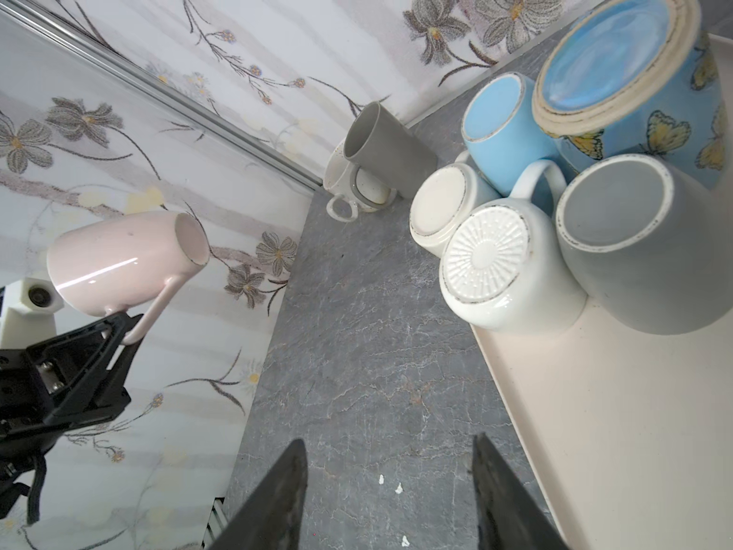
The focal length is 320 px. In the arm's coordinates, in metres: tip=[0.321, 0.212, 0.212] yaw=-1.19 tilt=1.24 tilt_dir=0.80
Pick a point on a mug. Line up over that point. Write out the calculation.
Mug: pixel (119, 266)
Going straight down, the gripper lands at: (624, 485)
Error right in the picture ≈ -0.239 m
Error up in the picture ≈ 0.145 m
Picture right, in the arm's axes = (cos(yaw), sin(yaw)) = (cos(-1.19), sin(-1.19)) = (0.372, -0.928)
Picture up, in the arm's axes = (-sin(yaw), cos(yaw)) = (0.928, 0.372)
Move = error right × picture right + error up × picture up = -0.239 × (0.372, -0.928) + 0.145 × (0.928, 0.372) = (0.046, 0.276) m
New position = tip + move = (0.321, 0.212) + (0.046, 0.276) = (0.367, 0.488) m
Length of the move = √(0.046² + 0.276²) = 0.280 m
Lined up before moving (within 0.02 m)? 0.280 ≥ 0.02, so no
